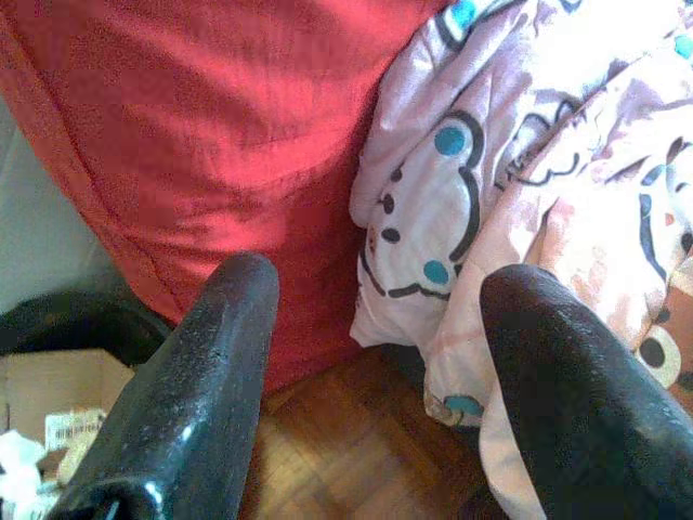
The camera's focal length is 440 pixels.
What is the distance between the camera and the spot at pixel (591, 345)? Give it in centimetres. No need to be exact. 7
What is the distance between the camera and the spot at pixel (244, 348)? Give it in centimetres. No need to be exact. 7
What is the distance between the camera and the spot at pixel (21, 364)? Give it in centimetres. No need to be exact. 53
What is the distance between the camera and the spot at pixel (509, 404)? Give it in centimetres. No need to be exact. 9
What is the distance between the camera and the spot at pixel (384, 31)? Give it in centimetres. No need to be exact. 33
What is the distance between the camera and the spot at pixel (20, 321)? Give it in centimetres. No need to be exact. 52
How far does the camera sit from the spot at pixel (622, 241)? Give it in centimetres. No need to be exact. 36
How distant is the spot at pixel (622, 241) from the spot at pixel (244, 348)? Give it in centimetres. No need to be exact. 38
